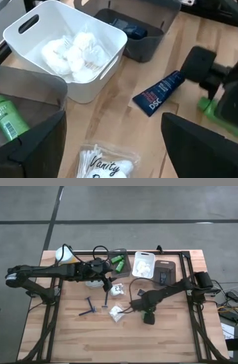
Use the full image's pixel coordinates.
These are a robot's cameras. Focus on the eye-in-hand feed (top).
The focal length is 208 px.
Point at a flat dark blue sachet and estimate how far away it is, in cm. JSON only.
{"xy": [159, 91], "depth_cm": 38.0}
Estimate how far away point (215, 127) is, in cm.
36.0
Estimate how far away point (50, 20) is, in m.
0.437
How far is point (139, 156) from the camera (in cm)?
32.9
